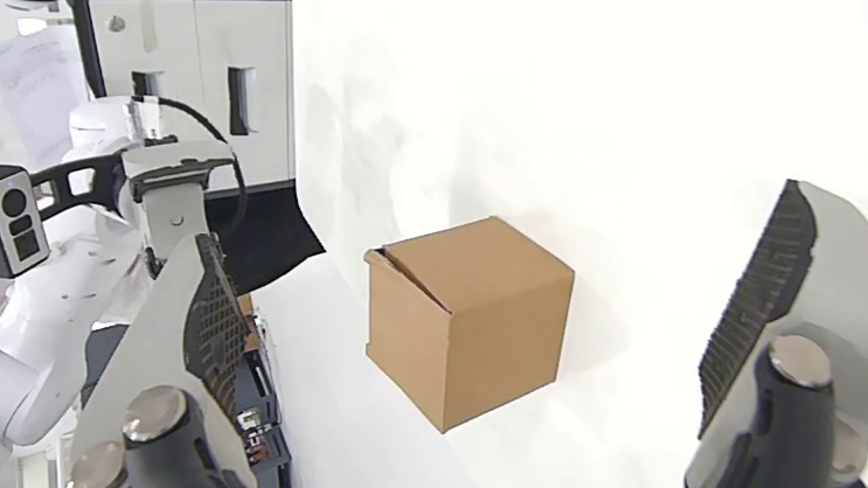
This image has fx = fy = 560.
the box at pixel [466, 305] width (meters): 0.13
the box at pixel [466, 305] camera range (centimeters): 27
